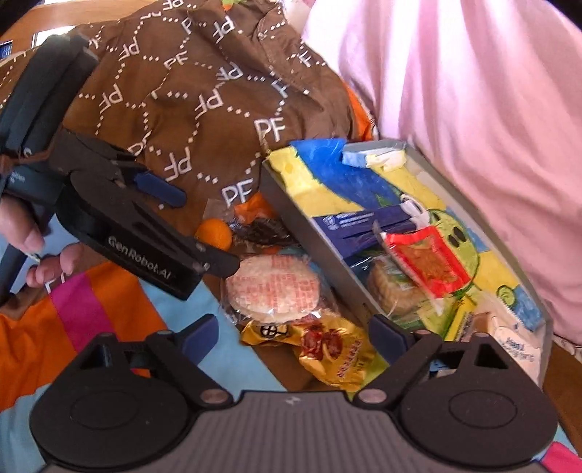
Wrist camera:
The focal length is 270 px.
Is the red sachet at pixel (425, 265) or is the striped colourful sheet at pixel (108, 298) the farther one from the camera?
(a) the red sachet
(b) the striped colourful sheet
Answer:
(a) the red sachet
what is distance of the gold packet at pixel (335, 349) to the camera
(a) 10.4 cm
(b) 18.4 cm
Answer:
(b) 18.4 cm
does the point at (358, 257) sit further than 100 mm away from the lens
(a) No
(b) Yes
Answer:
(b) Yes
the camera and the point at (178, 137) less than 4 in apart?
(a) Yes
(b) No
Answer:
(b) No
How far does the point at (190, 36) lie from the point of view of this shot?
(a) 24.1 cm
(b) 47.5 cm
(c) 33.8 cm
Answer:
(a) 24.1 cm
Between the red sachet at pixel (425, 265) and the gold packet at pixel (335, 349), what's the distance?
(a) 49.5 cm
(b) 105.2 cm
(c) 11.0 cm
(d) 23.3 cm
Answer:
(c) 11.0 cm
